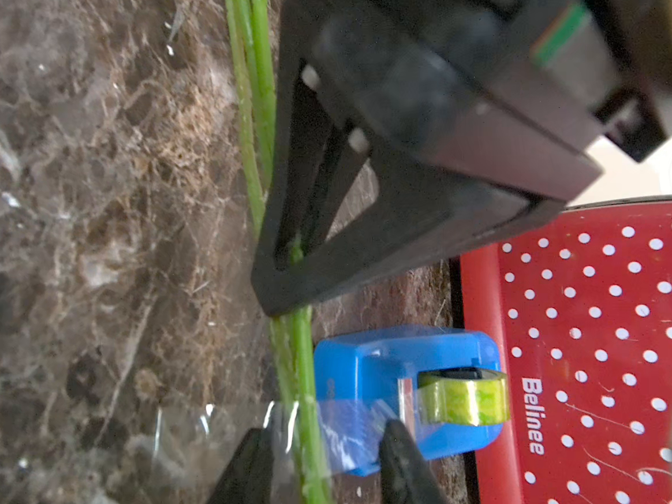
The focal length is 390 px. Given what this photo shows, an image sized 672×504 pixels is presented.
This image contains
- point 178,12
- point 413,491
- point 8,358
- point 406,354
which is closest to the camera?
point 413,491

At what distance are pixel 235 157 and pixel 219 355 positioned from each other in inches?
2.90

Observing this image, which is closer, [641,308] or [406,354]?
[406,354]

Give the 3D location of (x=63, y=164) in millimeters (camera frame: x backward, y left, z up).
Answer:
(-110, 80, 24)

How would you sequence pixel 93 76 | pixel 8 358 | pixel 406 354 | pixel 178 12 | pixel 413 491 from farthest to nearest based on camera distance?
pixel 406 354
pixel 178 12
pixel 93 76
pixel 8 358
pixel 413 491

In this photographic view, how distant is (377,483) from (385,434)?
0.140 m

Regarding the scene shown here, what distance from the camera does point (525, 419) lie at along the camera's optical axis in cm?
26.6

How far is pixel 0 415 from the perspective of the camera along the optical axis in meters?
0.095

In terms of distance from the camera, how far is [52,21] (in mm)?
110

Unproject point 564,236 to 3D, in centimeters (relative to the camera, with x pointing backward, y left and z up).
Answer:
(-26.6, -15.4, 1.0)

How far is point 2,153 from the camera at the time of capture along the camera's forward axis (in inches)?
3.88

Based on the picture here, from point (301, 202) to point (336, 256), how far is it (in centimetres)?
2.6

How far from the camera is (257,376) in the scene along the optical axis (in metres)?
0.157

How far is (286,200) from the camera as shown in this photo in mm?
104

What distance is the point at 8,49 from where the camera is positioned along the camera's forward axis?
101 millimetres

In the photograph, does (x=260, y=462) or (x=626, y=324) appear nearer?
(x=260, y=462)

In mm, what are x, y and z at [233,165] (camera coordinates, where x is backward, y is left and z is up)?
(-158, 43, 34)

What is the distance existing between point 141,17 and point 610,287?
28.3 cm

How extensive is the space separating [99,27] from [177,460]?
135 millimetres

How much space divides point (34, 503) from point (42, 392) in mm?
24

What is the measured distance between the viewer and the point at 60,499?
0.340ft

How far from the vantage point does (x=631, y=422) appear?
0.766 feet

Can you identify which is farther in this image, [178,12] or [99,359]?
[178,12]
